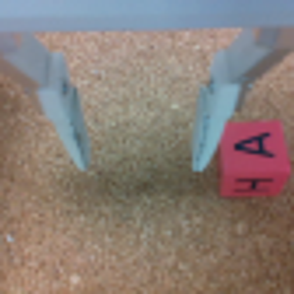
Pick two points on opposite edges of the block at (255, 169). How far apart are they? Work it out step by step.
True size ≈ 4.2 cm
Endpoints: (255, 124), (255, 194)
Size in the image = 194 - 124 = 70 px
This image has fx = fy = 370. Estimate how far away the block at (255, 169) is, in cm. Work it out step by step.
Depth = focal length × true size / size in the image = 370 × 4.2 / 70 = 22.2 cm
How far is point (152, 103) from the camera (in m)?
0.273
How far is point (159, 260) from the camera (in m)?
0.217
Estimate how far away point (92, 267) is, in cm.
21.9
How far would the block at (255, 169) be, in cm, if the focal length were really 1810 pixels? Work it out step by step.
Depth = focal length × true size / size in the image = 1810 × 4.2 / 70 = 108.6 cm
